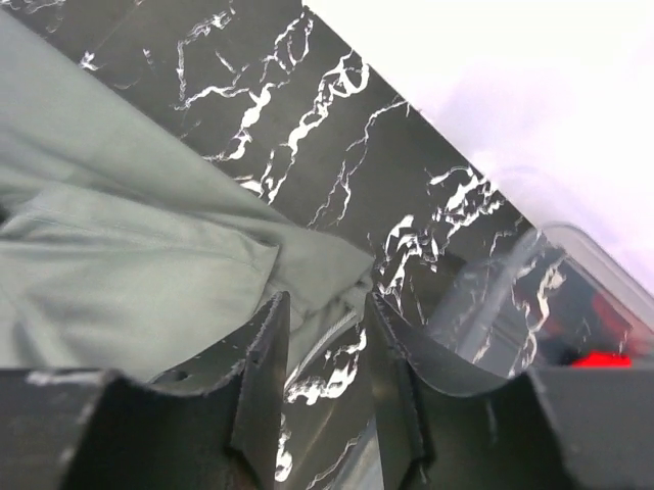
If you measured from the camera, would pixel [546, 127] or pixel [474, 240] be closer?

pixel [546, 127]

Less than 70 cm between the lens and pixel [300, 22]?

yes

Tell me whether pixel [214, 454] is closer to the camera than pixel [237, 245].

yes

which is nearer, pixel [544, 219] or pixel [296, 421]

pixel [296, 421]

